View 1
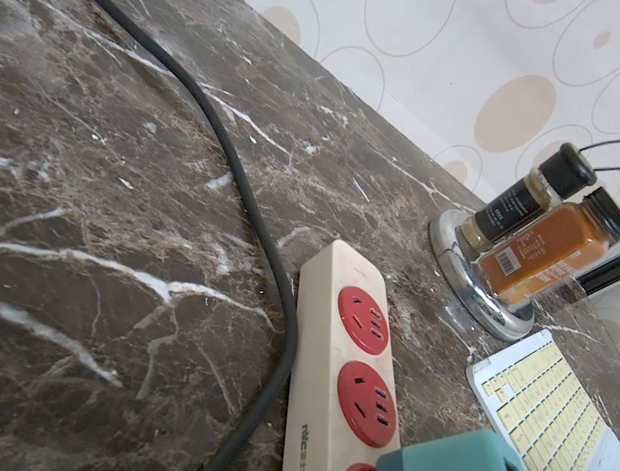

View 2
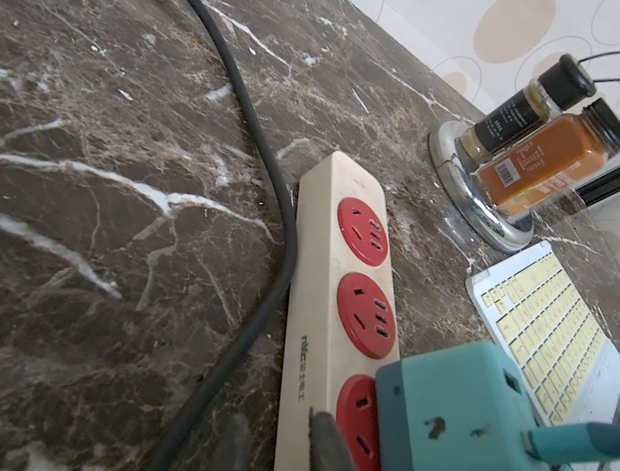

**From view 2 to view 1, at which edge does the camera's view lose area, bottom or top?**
bottom

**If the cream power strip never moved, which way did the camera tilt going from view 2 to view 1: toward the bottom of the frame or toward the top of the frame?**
toward the top of the frame

